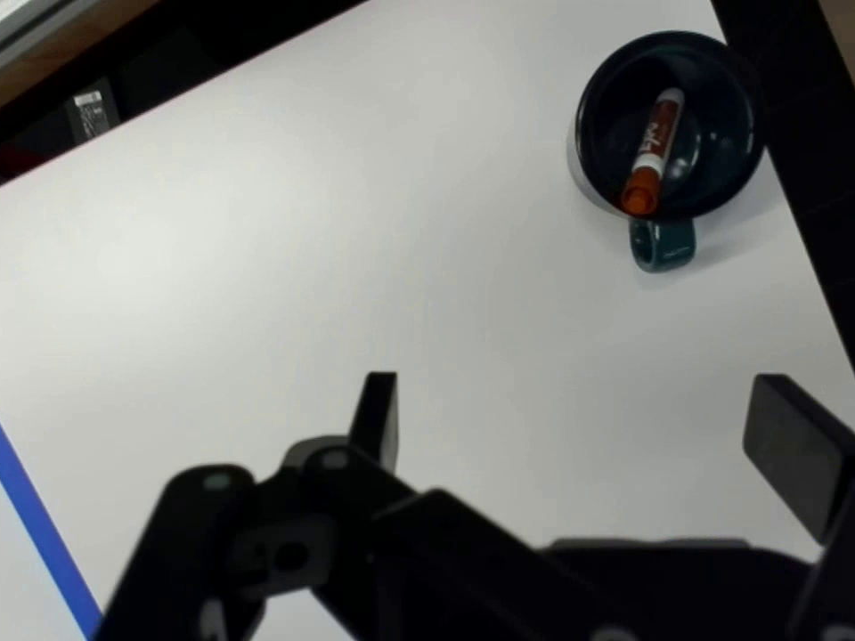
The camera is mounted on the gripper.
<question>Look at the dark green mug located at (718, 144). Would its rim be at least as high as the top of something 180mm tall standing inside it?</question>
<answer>No.</answer>
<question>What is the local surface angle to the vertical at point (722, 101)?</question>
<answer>3°.</answer>
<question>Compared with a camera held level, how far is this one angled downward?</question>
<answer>79°.</answer>
